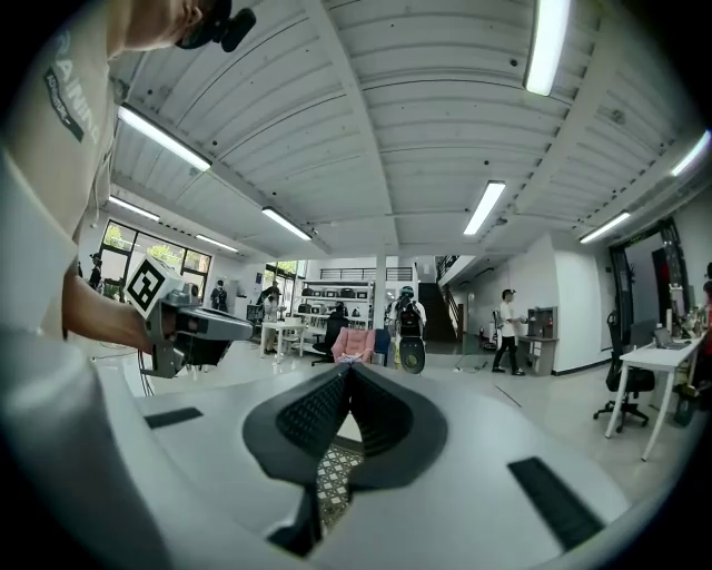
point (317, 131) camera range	54 inches
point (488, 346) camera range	141 inches
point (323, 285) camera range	167 inches
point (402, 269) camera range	205 inches
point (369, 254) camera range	167 inches
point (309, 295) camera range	164 inches
